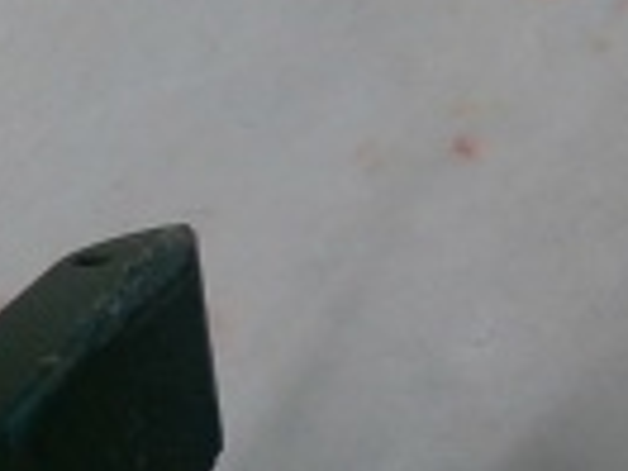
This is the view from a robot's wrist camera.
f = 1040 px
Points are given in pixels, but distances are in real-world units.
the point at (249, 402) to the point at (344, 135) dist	4 centimeters
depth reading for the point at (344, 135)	15 centimeters
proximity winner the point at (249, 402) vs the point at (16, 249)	The point at (249, 402)
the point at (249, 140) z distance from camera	16 centimeters
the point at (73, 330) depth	9 centimeters
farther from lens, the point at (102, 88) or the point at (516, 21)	The point at (102, 88)
